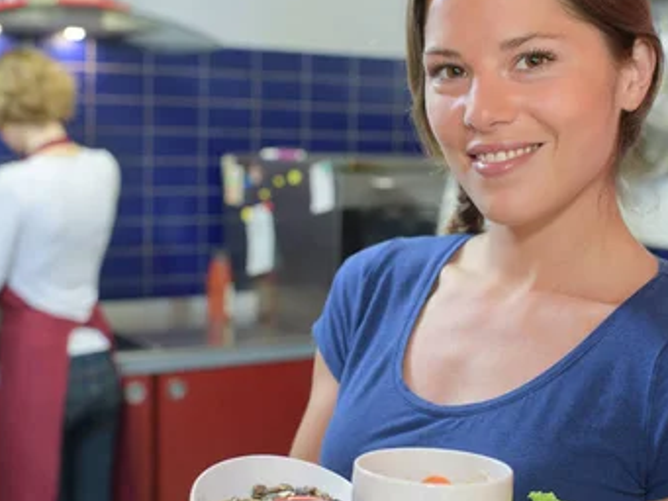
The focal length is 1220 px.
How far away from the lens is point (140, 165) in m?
3.79

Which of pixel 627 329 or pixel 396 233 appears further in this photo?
pixel 396 233

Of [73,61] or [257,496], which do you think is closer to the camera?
[257,496]

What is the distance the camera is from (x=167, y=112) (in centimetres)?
382

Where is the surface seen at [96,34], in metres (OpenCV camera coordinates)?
(-0.70, -0.64, 3.62)

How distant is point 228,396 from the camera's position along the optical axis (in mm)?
3409

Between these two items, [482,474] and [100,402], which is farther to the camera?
[100,402]

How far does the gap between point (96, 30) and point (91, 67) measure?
0.69 ft

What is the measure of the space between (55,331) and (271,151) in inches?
44.3

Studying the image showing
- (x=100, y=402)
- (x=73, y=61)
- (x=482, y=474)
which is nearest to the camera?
(x=482, y=474)

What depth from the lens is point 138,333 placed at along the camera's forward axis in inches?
146

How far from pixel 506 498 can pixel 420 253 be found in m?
0.45

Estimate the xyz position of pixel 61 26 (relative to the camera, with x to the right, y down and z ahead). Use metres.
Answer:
(-0.77, -0.63, 3.48)

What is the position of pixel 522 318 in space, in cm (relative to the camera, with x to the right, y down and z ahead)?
(18, 6, 114)

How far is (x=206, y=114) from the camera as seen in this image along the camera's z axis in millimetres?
3895

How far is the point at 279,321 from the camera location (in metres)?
3.79

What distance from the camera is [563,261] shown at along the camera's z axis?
3.78 feet

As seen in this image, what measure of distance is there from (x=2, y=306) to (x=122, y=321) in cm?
77

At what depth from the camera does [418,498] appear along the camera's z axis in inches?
34.0

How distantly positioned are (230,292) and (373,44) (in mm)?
1014

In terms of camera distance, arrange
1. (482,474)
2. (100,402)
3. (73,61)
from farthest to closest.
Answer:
(73,61)
(100,402)
(482,474)

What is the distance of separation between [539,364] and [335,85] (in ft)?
10.3

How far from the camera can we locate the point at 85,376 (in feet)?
9.95
